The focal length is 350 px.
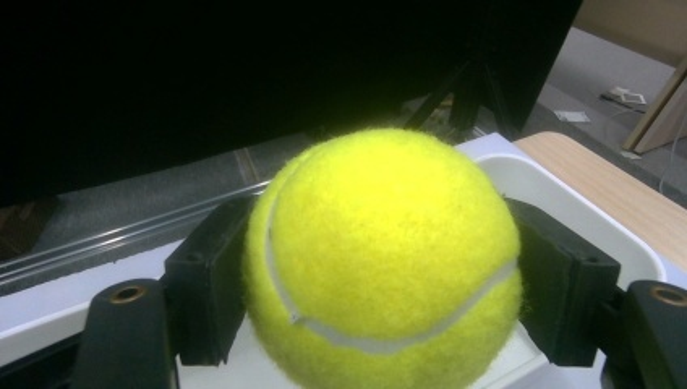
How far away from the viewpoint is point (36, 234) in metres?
1.070

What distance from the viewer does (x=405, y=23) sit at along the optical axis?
1098 millimetres

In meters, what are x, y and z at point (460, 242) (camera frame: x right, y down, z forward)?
(0.024, 0.010, 0.071)

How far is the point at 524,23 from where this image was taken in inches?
41.95

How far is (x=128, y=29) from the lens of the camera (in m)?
0.822

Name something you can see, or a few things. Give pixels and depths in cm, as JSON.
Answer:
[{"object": "yellow tennis ball", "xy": [386, 260], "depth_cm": 6.7}]

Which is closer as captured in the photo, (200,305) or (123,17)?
(200,305)

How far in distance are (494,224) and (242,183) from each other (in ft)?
4.031

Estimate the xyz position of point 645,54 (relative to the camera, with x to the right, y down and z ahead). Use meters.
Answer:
(1.117, -0.516, 1.292)

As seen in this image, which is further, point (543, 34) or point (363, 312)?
point (543, 34)

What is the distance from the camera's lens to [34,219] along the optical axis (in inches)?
42.38

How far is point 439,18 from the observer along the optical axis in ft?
3.724

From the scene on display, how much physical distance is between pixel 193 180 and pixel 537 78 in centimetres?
121.2

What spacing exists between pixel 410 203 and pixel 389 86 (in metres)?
1.274

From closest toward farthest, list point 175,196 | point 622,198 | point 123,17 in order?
point 622,198 < point 123,17 < point 175,196

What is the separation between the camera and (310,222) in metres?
0.070

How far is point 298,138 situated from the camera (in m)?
1.411

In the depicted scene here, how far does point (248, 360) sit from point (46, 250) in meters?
1.162
